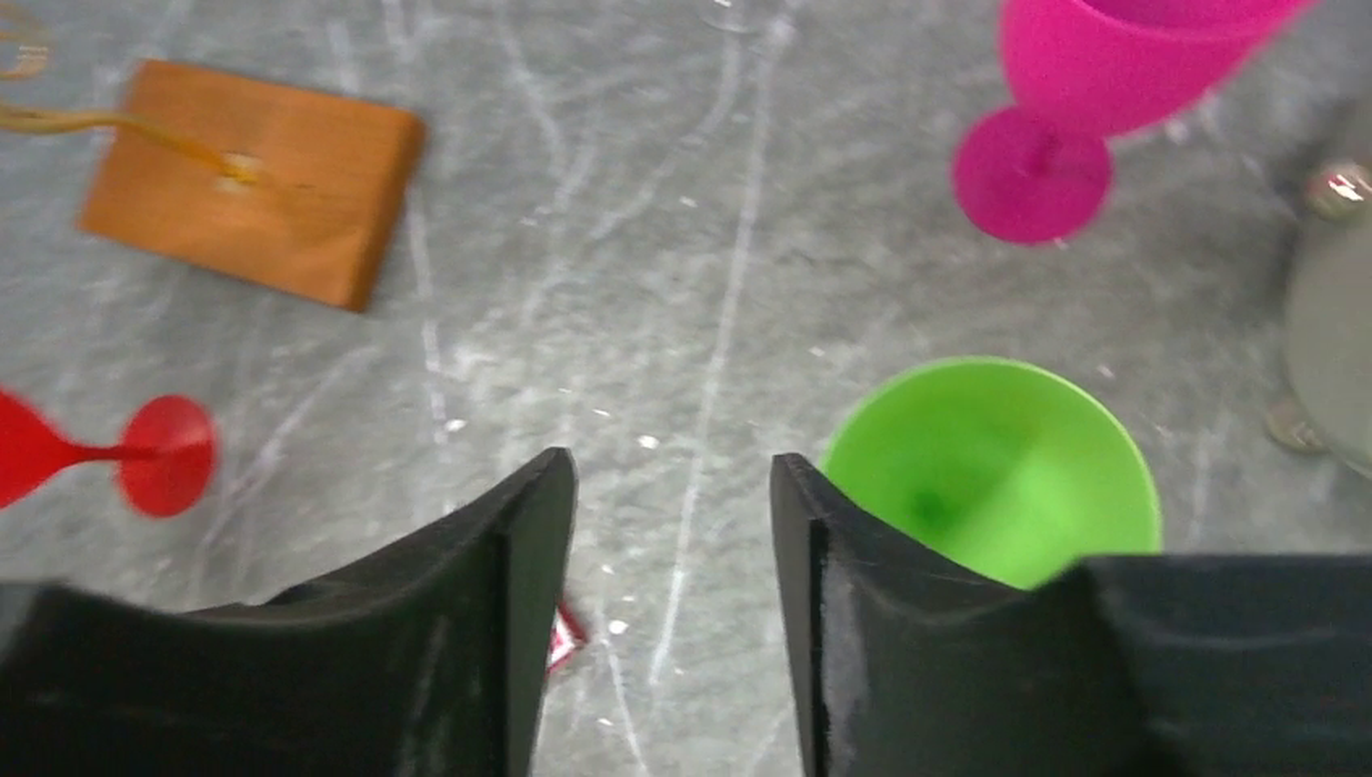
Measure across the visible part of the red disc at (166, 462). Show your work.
Actual span ≈ 7.3 cm
Opposite edges: (158, 516), (177, 396)
Span in the image = √((177 − 158)² + (516 − 396)²) = 121 px
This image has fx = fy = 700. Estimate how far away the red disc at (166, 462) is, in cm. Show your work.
Depth = focal length × actual span / span in the image = 700 × 7.3 / 121 = 42.2 cm
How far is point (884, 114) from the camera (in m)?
0.366
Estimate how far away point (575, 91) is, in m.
0.406
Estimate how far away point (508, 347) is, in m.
0.390
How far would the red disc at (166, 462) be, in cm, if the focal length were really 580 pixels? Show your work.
Depth = focal length × actual span / span in the image = 580 × 7.3 / 121 = 35.0 cm
